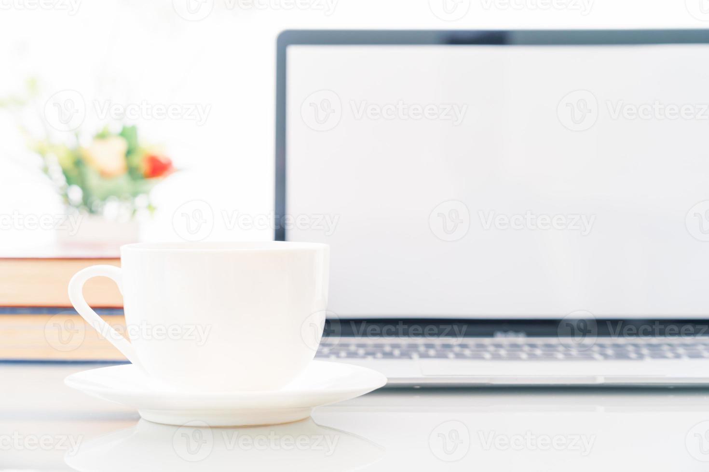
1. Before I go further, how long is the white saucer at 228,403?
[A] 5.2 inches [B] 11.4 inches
A
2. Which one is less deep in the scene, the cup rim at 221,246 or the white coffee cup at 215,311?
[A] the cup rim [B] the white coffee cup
B
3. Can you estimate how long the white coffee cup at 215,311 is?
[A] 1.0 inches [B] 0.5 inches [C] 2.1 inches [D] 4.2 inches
D
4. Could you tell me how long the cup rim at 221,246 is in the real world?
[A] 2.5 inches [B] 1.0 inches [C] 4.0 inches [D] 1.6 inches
C
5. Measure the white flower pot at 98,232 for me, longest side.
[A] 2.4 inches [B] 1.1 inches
A
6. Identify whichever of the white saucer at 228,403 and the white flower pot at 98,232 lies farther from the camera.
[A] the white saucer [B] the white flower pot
B
